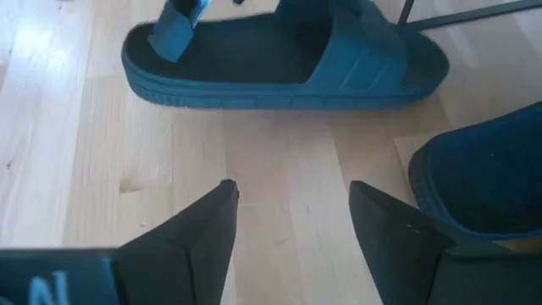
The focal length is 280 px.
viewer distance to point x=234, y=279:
200 millimeters
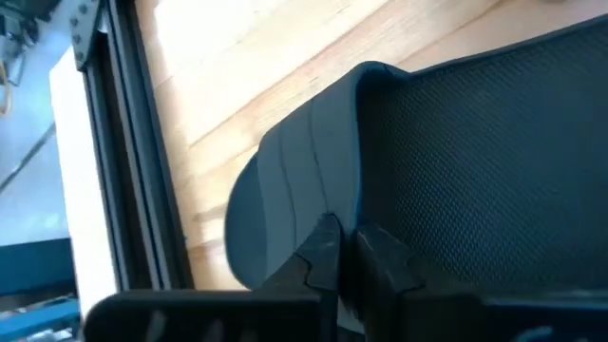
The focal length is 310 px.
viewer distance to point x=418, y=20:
153 millimeters
